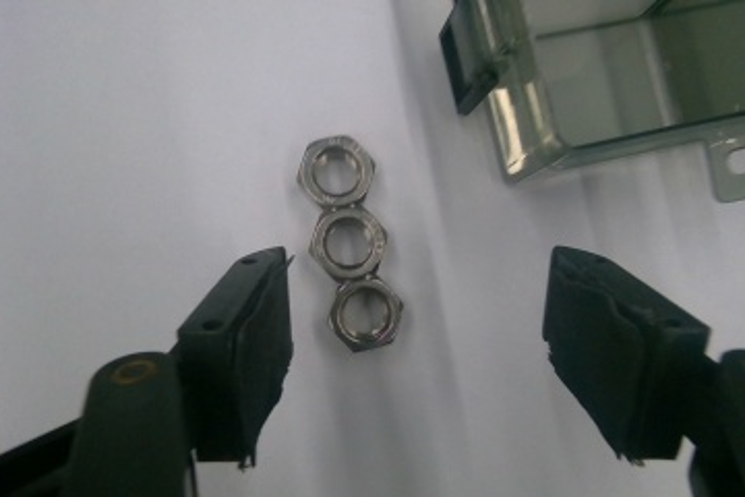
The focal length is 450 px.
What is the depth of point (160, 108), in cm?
14.0
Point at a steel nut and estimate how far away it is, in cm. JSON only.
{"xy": [354, 216], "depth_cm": 13.7}
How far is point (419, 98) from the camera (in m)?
0.147
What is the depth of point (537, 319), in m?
0.146
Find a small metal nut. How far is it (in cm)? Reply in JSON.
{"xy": [361, 340], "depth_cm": 13.5}
